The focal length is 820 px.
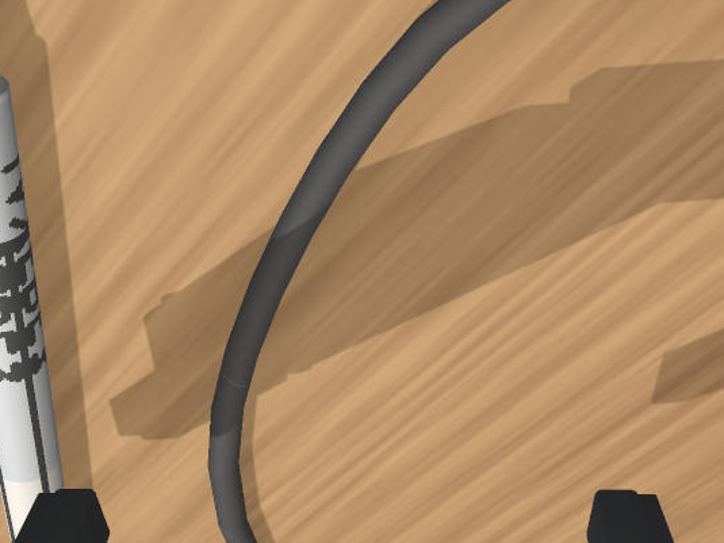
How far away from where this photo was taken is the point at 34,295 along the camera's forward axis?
12.0cm

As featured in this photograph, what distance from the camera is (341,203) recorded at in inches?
4.71

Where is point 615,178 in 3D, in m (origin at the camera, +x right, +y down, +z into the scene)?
(0.037, -0.014, 0.119)

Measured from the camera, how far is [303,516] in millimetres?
161

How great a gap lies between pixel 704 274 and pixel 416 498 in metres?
0.069

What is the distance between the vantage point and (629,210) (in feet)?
0.400

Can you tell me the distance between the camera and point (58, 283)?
12.6cm

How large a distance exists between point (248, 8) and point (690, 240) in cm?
7.4

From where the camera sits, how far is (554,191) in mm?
120

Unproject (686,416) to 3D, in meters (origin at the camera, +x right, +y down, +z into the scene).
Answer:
(0.059, 0.026, 0.148)

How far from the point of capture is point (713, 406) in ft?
0.482

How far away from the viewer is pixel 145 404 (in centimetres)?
14.2

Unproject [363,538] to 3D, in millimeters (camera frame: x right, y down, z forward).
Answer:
(0, 54, 165)

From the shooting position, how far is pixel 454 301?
0.131 m

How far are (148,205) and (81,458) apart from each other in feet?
0.185

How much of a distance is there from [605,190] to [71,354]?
0.088m
